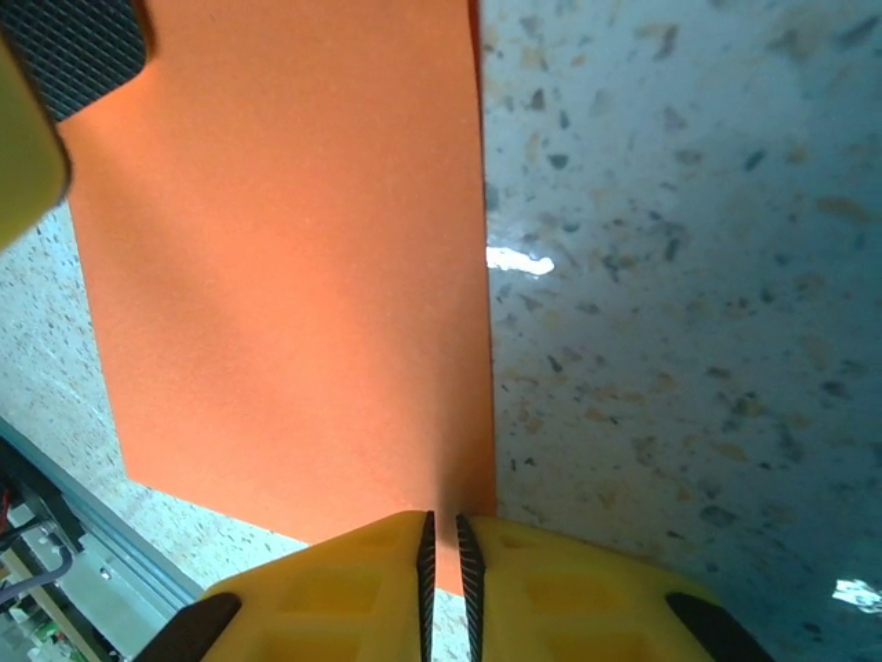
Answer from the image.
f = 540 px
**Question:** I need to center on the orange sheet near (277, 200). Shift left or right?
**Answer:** left

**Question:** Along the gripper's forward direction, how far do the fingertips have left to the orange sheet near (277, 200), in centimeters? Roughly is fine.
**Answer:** about 1 centimeter

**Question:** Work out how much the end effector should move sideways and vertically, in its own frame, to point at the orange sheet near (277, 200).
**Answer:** 1.0 inches left / 2.2 inches up

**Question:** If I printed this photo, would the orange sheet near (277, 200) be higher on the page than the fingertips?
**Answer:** yes

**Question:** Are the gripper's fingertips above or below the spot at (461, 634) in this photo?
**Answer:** above

